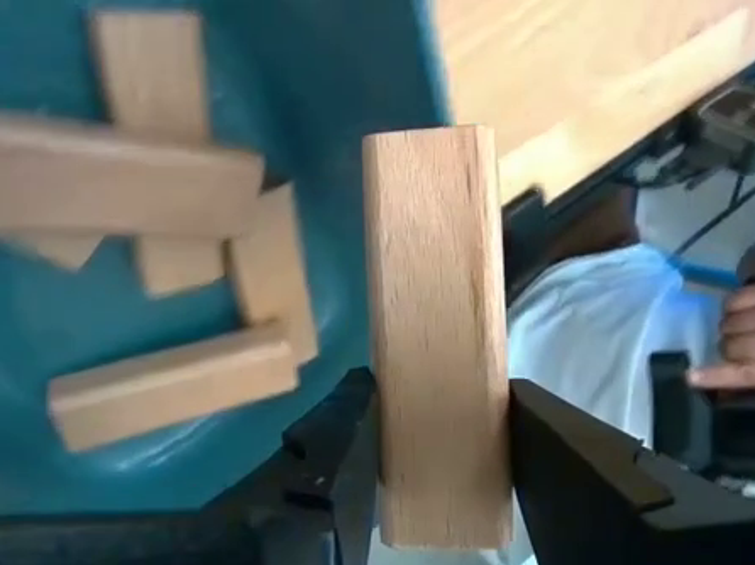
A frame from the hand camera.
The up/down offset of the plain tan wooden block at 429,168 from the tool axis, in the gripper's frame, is 5 cm up.
